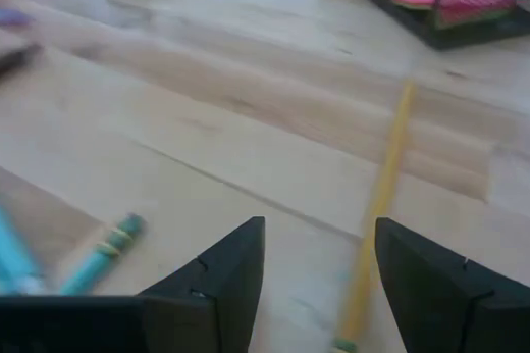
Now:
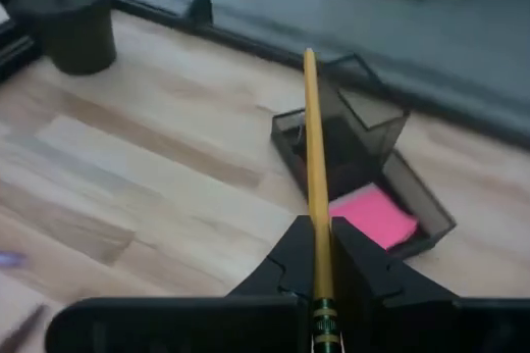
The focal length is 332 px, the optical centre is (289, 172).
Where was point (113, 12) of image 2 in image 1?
out of view
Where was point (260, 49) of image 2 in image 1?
out of view
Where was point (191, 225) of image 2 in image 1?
[225, 8]
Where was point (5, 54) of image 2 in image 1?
out of view
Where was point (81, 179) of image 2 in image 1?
out of view
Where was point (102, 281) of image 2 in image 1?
[114, 39]
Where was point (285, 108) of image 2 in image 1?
out of view
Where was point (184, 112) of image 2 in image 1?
out of view
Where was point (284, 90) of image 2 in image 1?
out of view
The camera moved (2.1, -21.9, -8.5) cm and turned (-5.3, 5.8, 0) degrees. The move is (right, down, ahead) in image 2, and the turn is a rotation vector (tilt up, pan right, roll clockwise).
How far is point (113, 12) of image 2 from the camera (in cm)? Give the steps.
Same point in image 1: out of view, so can't triangulate
Depth by eye ≈ 54.9 cm
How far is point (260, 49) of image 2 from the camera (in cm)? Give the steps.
Same point in image 1: out of view, so can't triangulate
Depth by eye ≈ 51.0 cm
